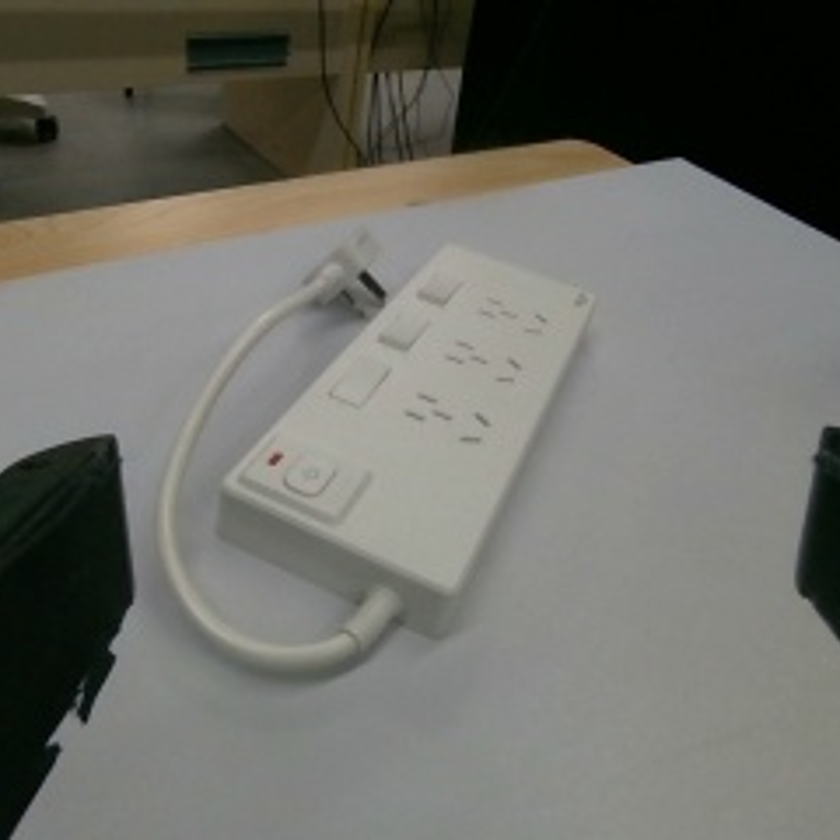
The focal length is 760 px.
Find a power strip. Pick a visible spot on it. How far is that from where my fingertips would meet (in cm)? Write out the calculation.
Where the fingertips would meet: at (450, 470), depth ≈ 11.4 cm
Power strip: at (365, 488), depth ≈ 25.9 cm
Ahead = object depth - fingertip depth = 25.9 - 11.4 = 14.5 cm
Right of the fingertips ≈ -1.6 cm
Down from the fingertips ≈ 1.6 cm
Total distance = sqrt(ahead^2 + right^2 + down^2) = sqrt(14.5^2 + (-1.6)^2 + 1.6^2) = 14.7 cm
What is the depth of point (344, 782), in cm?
20.9
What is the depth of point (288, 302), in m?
0.314
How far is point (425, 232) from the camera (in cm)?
46.5
